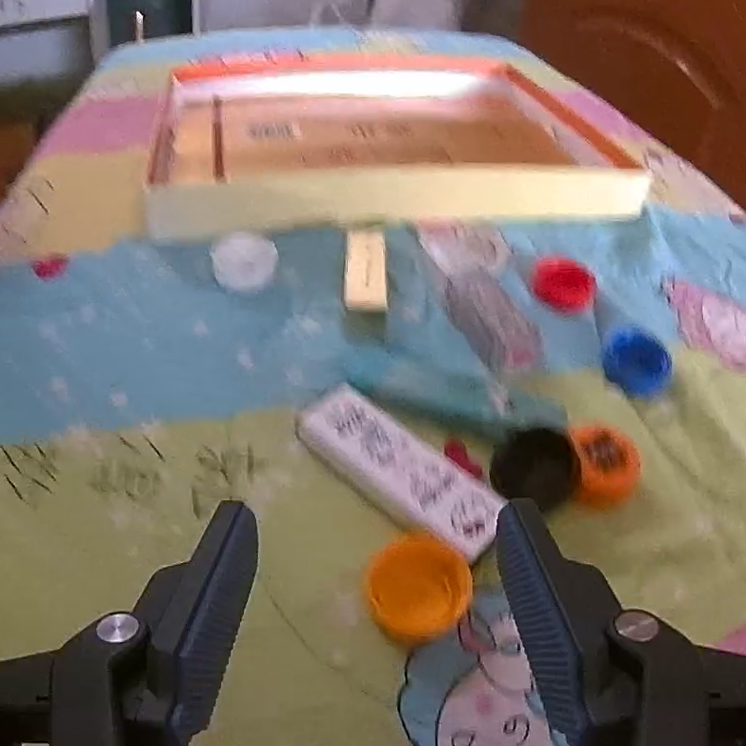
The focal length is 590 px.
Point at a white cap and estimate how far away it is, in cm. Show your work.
Pixel: (243, 262)
Endpoints: (211, 262), (278, 262)
Size in pixels = 278 - 211 = 67 px
Real size: about 3.1 cm
Depth = focal length * real size / size in pixels = 590 * 3.1 / 67 = 27.3 cm
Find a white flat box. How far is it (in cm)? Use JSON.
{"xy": [401, 471], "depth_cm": 18.5}
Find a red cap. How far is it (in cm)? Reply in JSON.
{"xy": [562, 284], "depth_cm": 28.0}
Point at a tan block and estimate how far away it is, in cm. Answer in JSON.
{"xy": [364, 276], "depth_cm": 24.9}
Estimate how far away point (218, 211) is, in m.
0.278
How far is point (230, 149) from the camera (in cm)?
35.6
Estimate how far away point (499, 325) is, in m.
0.230
